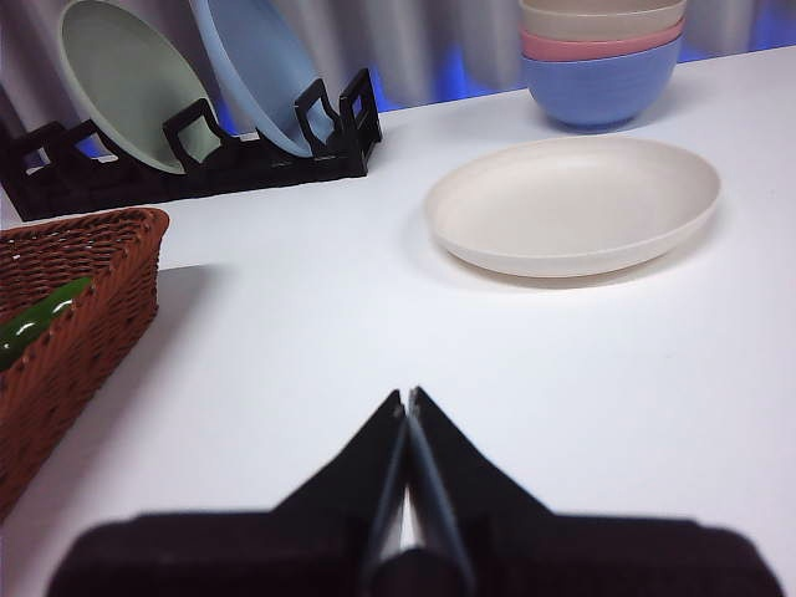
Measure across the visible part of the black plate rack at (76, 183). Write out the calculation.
True size: about 9.4 cm
Edge pixels: (183, 110), (196, 196)
Size in pixels = sqrt((196 - 183)^2 + (196 - 110)^2) = 87 px
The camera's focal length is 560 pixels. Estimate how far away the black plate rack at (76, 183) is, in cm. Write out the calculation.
Depth = focal length * true size / size in pixels = 560 * 9.4 / 87 = 60.5 cm
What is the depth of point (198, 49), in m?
0.748
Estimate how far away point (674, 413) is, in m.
0.251
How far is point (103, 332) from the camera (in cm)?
33.0
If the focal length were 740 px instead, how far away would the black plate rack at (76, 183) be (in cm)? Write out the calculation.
Depth = focal length * true size / size in pixels = 740 * 9.4 / 87 = 80.0 cm
